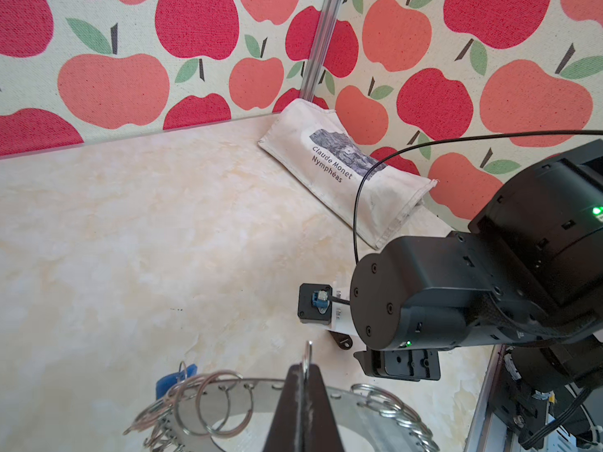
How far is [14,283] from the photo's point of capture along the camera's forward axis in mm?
319

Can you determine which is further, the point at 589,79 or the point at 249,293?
the point at 589,79

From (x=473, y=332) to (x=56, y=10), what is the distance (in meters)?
0.632

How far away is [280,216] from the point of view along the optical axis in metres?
0.522

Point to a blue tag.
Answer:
(170, 381)

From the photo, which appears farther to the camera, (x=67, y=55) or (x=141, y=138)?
(x=141, y=138)

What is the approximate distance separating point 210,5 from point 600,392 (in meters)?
0.959

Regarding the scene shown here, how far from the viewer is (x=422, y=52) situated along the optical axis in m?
0.647

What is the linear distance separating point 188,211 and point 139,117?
0.265 metres

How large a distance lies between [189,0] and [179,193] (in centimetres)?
34.8

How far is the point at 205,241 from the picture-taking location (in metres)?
0.433

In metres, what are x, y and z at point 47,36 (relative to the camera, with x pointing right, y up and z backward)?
(-0.382, 0.266, -0.411)

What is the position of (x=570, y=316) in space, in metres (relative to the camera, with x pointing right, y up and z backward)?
(0.145, -0.046, -0.150)

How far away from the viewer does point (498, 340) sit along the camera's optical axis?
18.6cm

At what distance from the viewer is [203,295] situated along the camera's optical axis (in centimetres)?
37.6

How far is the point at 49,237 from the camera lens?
365mm

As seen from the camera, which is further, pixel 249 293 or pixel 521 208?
pixel 249 293

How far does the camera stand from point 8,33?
1.252 feet
